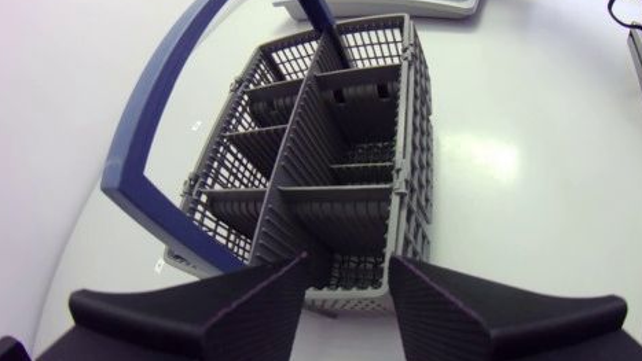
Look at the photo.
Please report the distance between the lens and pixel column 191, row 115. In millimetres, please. 506mm.
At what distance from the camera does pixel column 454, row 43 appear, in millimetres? 354mm.
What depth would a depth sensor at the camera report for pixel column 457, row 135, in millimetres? 283mm.
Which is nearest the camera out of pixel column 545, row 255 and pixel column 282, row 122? Pixel column 545, row 255.
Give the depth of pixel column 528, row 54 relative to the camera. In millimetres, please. 299mm.
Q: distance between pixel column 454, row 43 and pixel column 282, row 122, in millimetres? 259mm.
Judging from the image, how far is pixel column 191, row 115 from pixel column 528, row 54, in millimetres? 525mm.
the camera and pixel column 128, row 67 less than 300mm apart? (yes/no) No.
